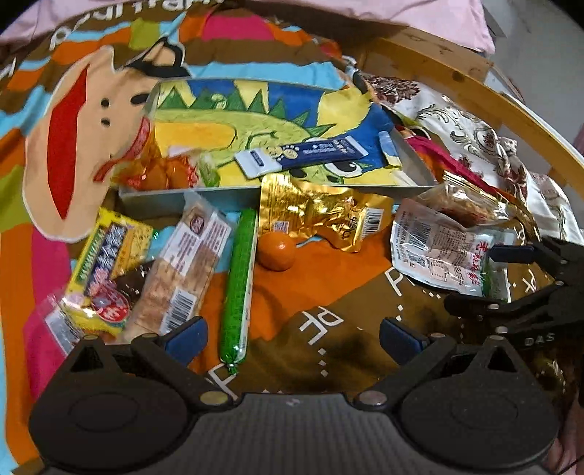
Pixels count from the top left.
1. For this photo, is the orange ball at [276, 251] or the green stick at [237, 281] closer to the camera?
green stick
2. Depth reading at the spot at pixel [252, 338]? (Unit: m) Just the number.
0.170
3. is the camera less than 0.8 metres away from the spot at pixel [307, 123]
Yes
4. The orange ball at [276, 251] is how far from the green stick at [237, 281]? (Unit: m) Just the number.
0.046
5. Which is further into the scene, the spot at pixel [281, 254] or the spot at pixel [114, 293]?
spot at pixel [281, 254]
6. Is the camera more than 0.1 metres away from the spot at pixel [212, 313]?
Yes
